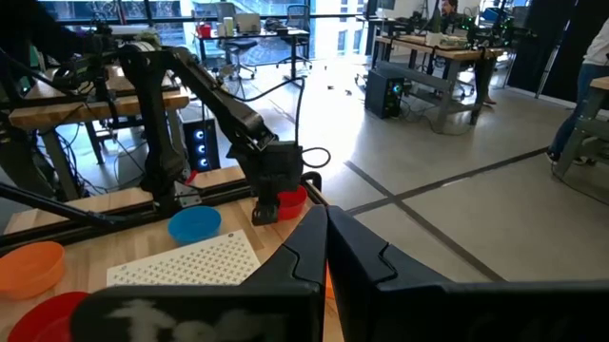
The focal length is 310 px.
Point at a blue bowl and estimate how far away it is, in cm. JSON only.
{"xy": [195, 222], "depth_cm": 74.9}
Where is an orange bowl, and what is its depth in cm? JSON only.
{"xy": [32, 267], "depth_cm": 61.8}
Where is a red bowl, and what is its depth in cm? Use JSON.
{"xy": [292, 199], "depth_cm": 83.8}
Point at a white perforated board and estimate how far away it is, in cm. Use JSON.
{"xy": [216, 261], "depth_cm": 49.2}
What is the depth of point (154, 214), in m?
0.776
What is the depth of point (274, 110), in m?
3.985
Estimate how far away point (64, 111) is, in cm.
144.1
